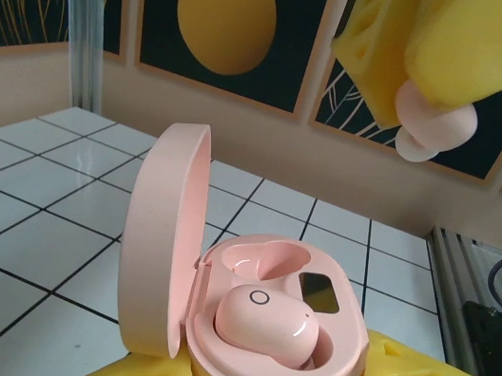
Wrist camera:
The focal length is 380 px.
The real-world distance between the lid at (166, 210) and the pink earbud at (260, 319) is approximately 1.1 inches.
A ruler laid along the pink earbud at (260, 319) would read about 0.8 inches.
